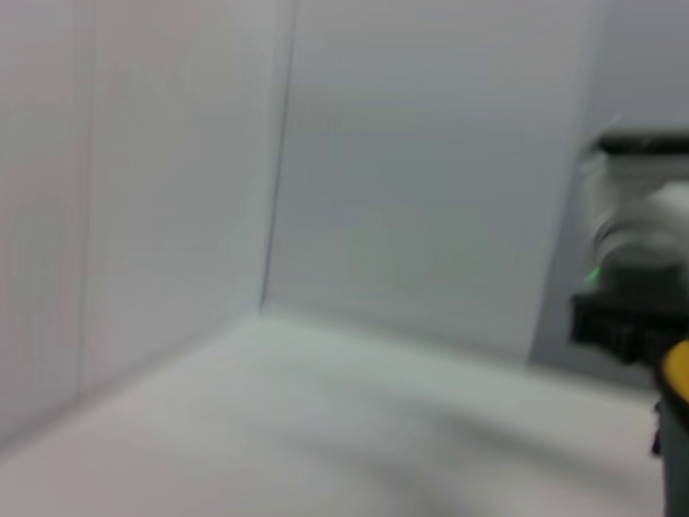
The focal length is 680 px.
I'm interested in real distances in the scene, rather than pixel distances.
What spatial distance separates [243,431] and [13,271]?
304 mm

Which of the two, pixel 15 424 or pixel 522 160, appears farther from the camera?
pixel 522 160

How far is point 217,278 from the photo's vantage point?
92.1 cm

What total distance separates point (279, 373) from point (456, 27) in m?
0.509

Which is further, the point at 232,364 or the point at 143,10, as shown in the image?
the point at 232,364

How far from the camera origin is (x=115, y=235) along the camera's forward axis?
0.694 meters

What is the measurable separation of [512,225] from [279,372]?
14.56 inches

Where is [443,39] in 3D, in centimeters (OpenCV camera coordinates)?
(12.8, -28.3, 88.7)

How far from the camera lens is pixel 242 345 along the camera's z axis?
100.0cm

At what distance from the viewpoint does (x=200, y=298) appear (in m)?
0.886

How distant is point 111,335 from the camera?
713 millimetres

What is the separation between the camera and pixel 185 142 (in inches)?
31.13

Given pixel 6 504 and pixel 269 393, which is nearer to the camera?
pixel 6 504

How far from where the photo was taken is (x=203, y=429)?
74.7 cm

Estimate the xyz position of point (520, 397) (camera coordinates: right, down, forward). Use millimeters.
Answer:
(239, 189, 930)

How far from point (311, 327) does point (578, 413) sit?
0.394 metres

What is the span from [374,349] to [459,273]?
0.194 meters

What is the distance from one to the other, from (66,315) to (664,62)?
0.737 m

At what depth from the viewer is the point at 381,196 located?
37.16 inches

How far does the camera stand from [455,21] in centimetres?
88.0

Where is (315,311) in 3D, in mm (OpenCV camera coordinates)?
(-42, 79, 1004)
